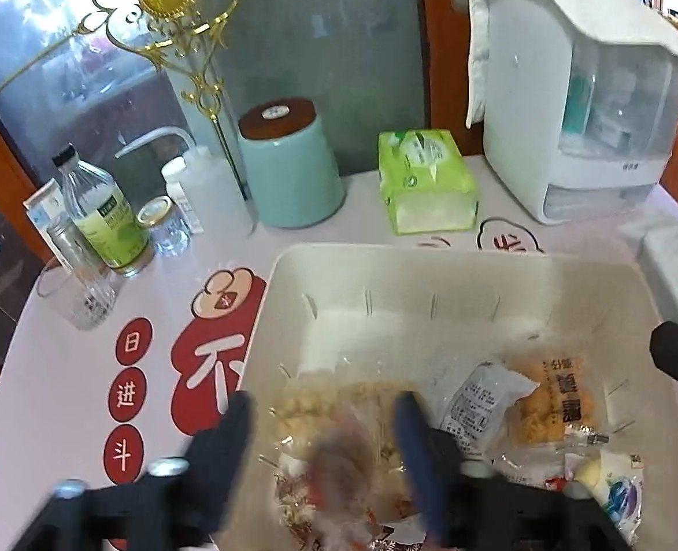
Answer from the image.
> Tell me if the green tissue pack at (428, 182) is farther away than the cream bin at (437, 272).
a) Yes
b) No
a)
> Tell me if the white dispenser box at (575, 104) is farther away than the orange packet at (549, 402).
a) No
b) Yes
b)
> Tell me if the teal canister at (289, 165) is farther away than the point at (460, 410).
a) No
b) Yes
b)
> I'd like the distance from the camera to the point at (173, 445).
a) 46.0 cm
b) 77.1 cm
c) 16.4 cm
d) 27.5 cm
d)
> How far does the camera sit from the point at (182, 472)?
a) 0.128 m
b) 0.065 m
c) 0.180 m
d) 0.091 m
b)
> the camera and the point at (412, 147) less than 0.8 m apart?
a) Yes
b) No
a)
